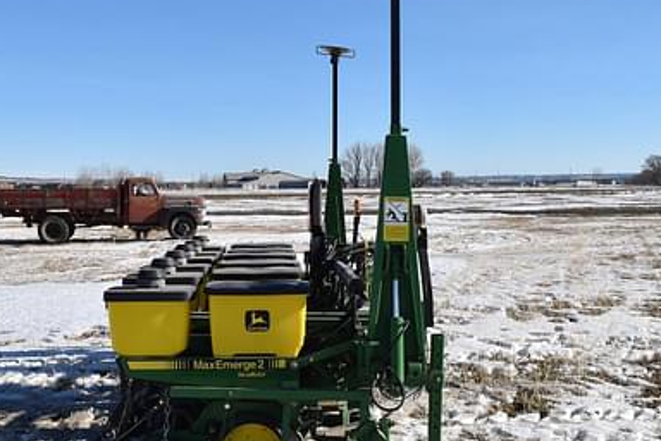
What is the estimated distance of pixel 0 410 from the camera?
5526 mm

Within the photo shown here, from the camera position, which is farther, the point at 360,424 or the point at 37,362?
the point at 37,362

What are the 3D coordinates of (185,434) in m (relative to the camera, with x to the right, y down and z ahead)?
(-0.85, 1.25, 4.20)

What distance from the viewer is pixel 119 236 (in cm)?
2420

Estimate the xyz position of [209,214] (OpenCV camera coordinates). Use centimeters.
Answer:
(-655, -31, 3914)

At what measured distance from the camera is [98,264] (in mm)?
16181

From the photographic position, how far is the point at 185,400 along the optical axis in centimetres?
430

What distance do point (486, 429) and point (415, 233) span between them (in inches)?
74.7

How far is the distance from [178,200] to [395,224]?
66.3ft

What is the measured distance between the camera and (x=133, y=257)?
17.6 m

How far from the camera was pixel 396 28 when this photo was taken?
4243 millimetres

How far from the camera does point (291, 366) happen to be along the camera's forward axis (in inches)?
162

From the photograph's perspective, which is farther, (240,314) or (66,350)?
(66,350)

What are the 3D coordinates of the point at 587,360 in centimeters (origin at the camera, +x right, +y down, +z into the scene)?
(256, 140, 741)

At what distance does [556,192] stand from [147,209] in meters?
65.7

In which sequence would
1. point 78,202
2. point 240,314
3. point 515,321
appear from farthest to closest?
point 78,202 → point 515,321 → point 240,314

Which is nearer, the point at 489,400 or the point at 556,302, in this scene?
the point at 489,400

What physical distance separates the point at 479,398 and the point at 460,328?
113 inches

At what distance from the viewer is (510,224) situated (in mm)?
29568

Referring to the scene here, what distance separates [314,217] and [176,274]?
1.69 metres

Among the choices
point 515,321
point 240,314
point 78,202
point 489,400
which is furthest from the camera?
point 78,202

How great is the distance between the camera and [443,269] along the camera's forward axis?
14.9 m

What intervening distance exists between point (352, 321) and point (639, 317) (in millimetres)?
6517
